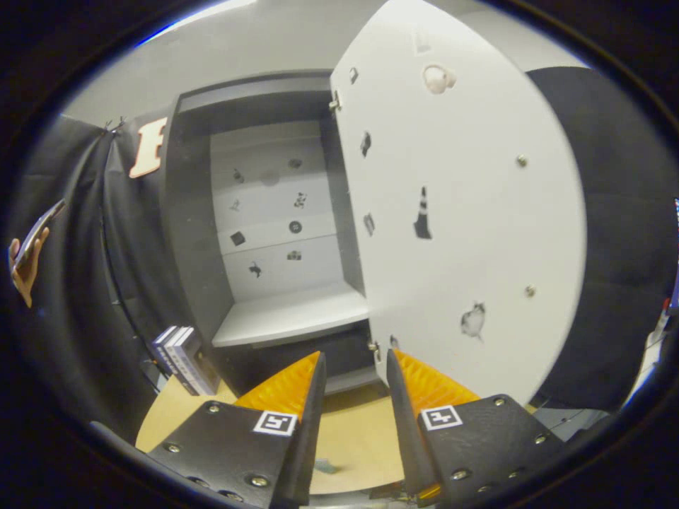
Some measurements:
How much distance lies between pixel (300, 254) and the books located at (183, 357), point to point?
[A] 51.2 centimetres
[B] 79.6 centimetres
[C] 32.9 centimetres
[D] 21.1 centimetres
[A]

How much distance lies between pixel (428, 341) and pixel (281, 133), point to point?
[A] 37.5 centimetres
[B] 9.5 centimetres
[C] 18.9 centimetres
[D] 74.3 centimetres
[D]

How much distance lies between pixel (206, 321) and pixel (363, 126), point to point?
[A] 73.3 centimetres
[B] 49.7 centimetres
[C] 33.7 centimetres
[B]

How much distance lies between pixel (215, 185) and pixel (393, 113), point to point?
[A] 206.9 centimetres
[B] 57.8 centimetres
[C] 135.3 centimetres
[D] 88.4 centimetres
[B]

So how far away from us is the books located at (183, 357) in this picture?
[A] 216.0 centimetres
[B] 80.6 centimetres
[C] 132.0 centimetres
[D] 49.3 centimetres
[D]

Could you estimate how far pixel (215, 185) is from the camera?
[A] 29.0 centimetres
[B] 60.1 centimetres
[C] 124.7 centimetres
[B]

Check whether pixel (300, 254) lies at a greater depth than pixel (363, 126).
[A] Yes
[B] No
[A]

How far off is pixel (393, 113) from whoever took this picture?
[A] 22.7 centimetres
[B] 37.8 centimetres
[A]

